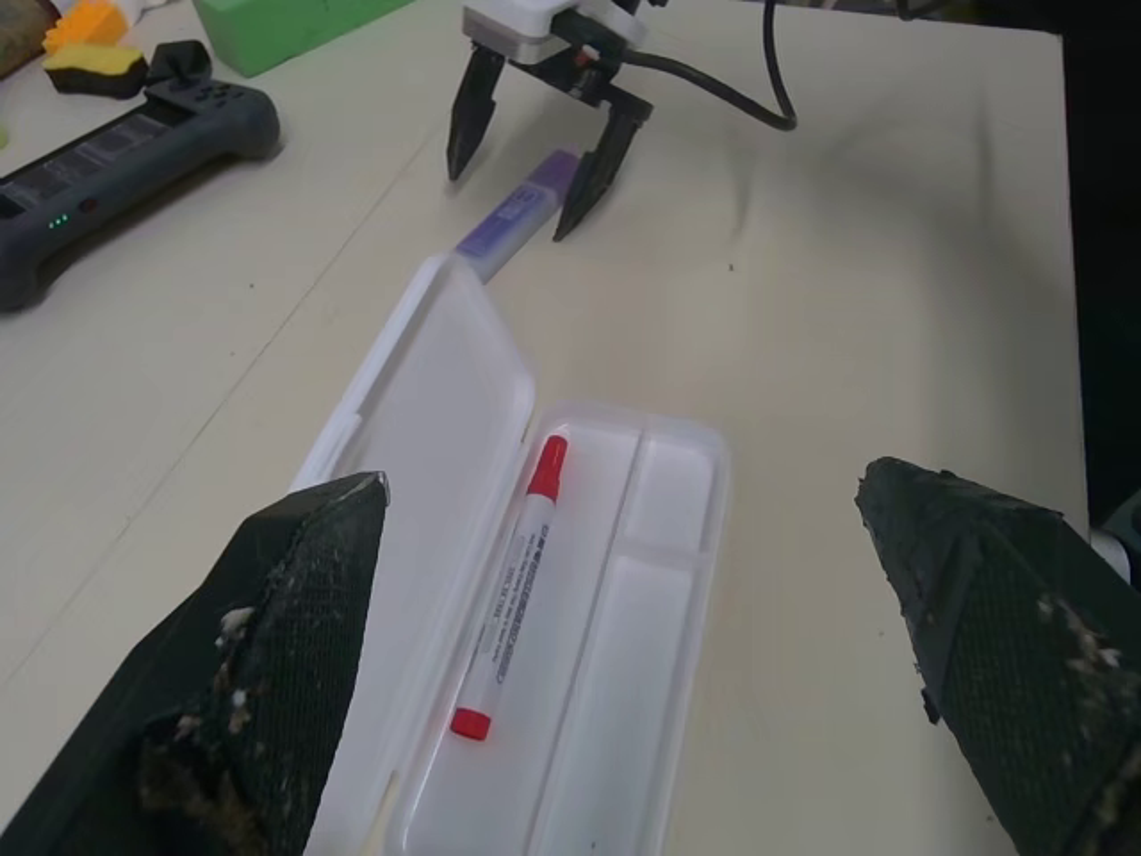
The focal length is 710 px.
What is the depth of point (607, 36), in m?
0.320
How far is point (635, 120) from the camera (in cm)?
36.6
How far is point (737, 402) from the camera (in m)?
0.321
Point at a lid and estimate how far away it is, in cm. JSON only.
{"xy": [434, 411], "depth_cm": 25.2}
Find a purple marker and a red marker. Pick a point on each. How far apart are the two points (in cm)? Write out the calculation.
Purple marker: at (508, 227), depth ~ 38.8 cm
Red marker: at (492, 655), depth ~ 25.2 cm
Difference across the image ~ 19.3 cm
Depth difference = 38.8 - 25.2 = 13.6 cm
Distance = sqrt(difference across the image**2 + depth difference**2) = sqrt(19.3**2 + 13.6**2) = 23.6 cm
